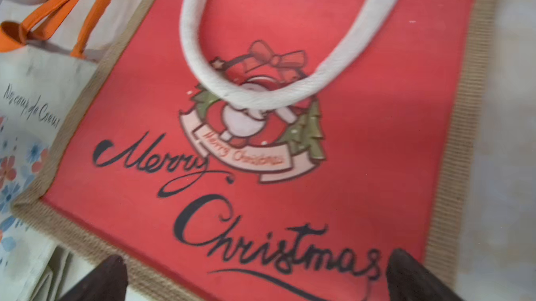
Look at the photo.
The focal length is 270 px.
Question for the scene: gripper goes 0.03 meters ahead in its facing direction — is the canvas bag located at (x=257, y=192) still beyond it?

yep

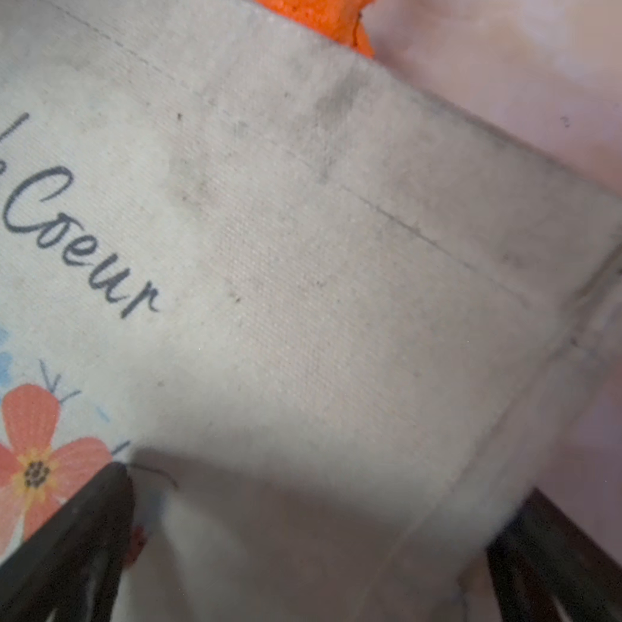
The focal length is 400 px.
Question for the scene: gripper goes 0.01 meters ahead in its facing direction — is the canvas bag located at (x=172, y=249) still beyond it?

yep

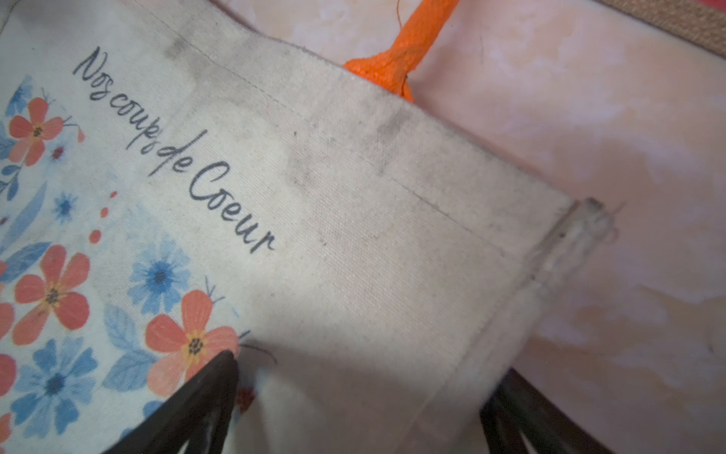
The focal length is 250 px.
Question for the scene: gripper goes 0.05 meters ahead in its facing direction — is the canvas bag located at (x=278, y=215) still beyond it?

nope

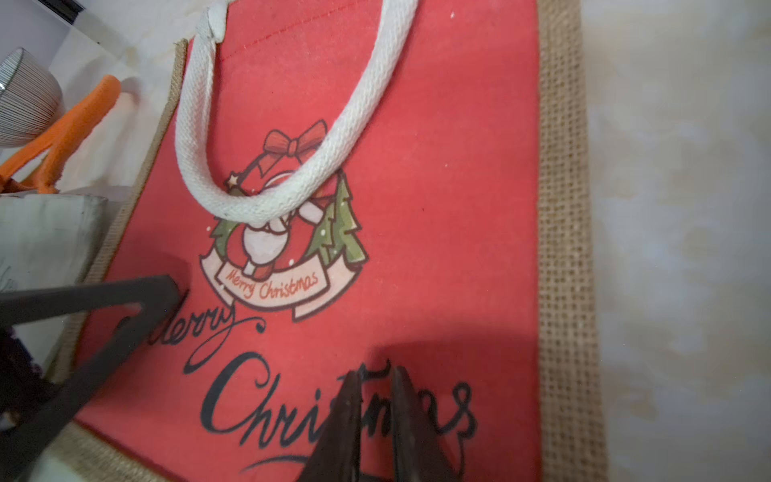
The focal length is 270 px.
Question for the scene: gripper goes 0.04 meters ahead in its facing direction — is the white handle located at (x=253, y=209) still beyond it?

yep

